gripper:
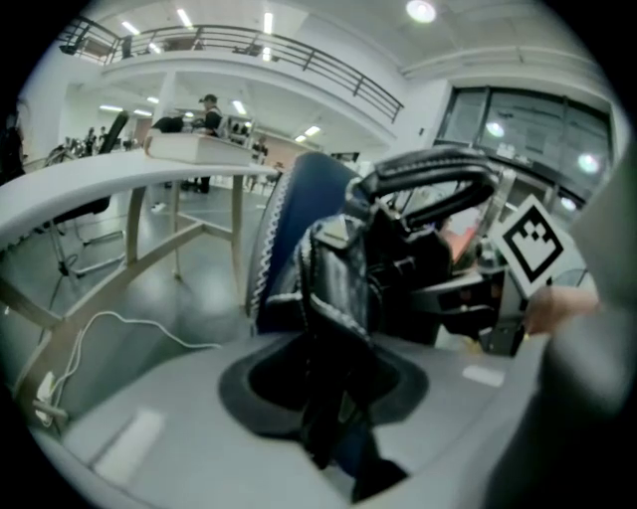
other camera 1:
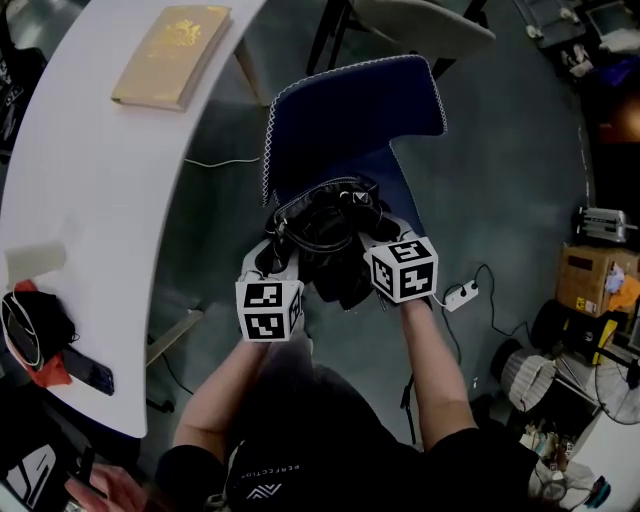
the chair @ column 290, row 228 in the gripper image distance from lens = 0.19 metres
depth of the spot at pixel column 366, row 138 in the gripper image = 3.31 metres
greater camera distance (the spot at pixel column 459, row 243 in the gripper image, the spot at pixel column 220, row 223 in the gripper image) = The spot at pixel column 459, row 243 in the gripper image
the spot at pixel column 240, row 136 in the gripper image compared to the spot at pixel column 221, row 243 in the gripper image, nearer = The spot at pixel column 221, row 243 in the gripper image
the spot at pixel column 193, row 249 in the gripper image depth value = 1.08 metres
